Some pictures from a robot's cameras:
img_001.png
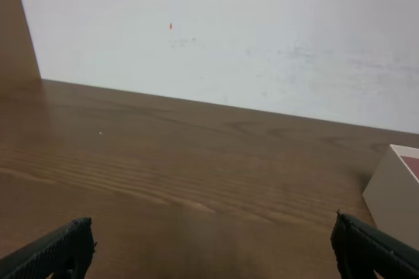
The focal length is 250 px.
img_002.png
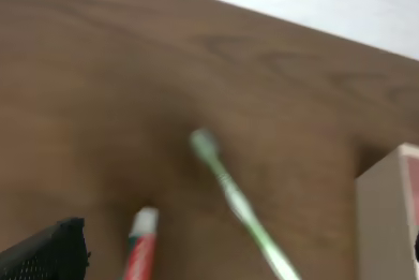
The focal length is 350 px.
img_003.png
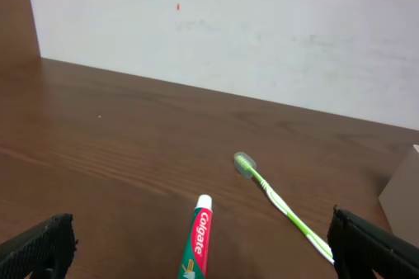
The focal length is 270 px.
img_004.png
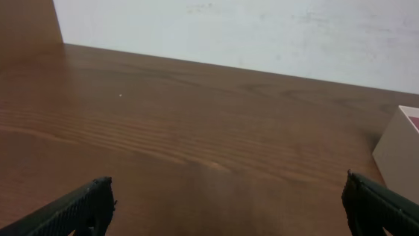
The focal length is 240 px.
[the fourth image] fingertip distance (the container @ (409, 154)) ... 292 mm.
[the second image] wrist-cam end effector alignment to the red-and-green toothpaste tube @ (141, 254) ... Left: 88 mm, down: 168 mm.
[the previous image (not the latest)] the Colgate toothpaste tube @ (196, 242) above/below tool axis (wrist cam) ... Down: 136 mm.
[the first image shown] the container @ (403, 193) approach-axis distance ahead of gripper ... 155 mm.
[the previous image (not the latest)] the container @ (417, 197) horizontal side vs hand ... Right.
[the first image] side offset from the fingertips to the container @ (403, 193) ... Right: 220 mm.
